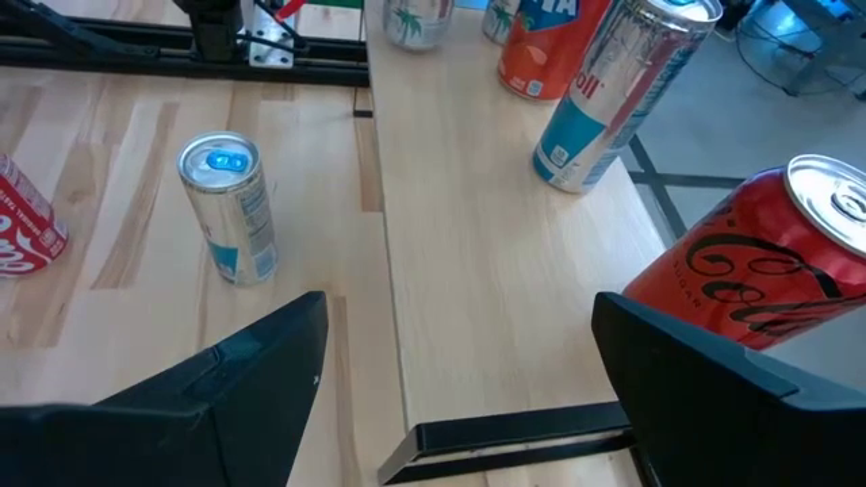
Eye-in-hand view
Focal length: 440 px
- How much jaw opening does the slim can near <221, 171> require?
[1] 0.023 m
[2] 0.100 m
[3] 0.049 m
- [3] 0.049 m
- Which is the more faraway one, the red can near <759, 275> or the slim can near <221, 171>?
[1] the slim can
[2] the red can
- [1] the slim can
